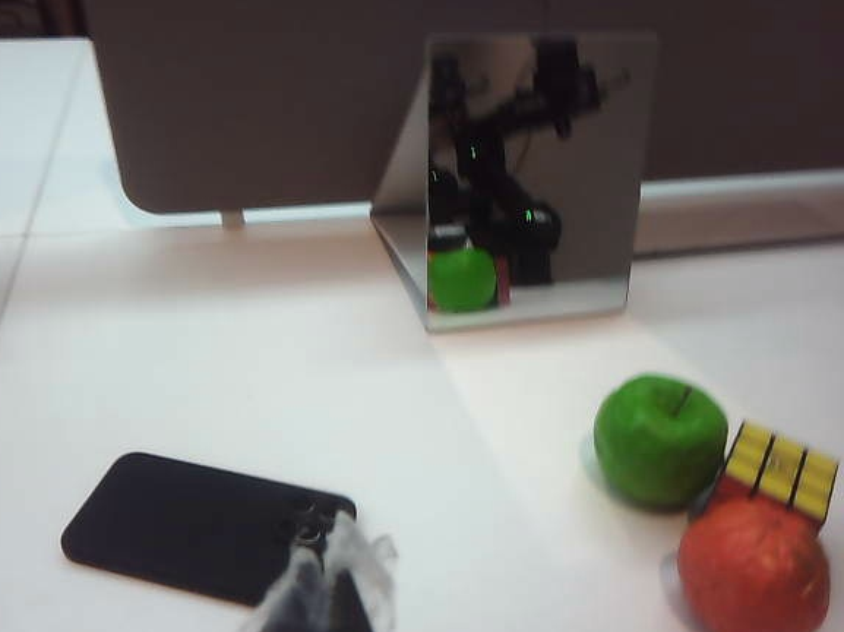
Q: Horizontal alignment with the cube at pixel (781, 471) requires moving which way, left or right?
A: right
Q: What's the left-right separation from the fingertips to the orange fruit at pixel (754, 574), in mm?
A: 191 right
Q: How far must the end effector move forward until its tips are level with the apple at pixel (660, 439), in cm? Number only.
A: 25.8
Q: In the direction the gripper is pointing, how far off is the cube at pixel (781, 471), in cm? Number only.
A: 24.4
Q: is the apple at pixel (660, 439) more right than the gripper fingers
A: yes
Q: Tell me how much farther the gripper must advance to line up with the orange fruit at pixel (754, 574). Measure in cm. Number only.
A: 17.1
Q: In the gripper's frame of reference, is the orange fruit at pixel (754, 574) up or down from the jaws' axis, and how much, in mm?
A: 192 down
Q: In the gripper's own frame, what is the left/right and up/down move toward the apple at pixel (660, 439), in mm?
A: 172 right, then 177 down
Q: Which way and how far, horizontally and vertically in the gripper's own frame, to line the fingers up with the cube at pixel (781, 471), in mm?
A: 241 right, then 189 down
